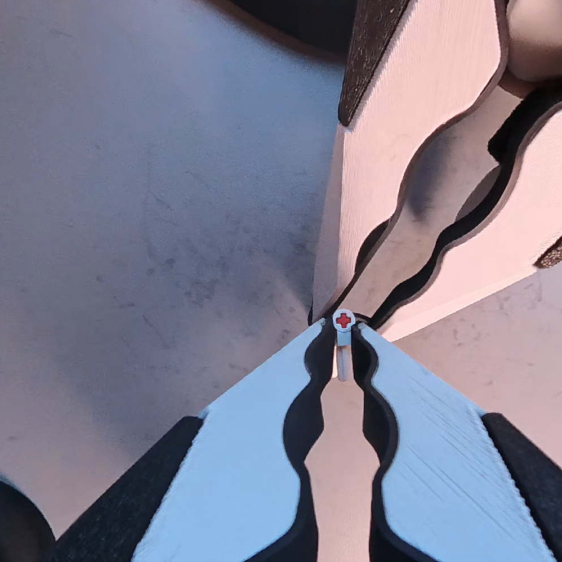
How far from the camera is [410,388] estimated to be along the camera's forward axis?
98 millimetres

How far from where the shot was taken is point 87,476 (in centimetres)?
17.9

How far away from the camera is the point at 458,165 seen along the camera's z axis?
197 millimetres

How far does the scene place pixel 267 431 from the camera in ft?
0.290

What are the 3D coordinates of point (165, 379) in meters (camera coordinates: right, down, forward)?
(-0.044, 0.042, 0.185)

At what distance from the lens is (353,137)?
127 mm

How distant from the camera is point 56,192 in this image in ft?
0.644

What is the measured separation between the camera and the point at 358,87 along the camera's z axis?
0.123 meters

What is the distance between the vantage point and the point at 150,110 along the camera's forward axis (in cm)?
20.1

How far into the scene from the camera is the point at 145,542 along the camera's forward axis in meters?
0.067

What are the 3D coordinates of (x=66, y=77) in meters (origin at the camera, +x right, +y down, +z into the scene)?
(-0.075, -0.070, 0.203)
